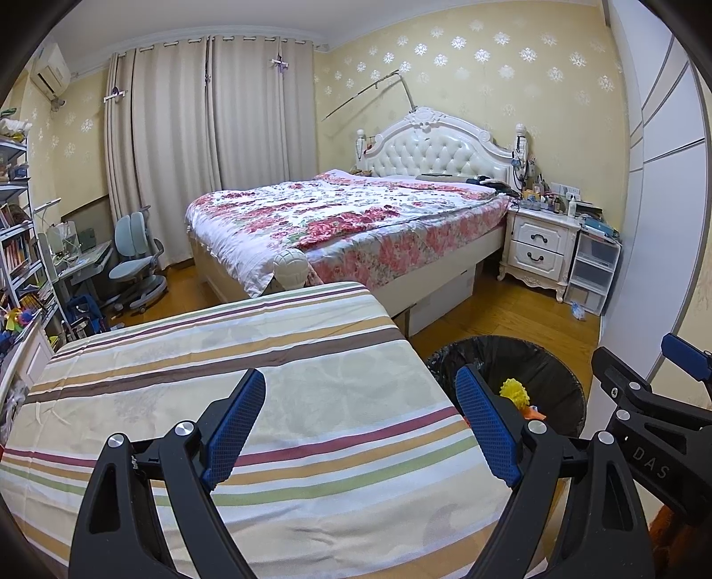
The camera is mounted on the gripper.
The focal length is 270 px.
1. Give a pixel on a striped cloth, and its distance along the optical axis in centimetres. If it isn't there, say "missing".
column 311, row 386, 29 centimeters
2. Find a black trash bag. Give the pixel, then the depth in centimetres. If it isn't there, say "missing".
column 534, row 356, 41 centimeters
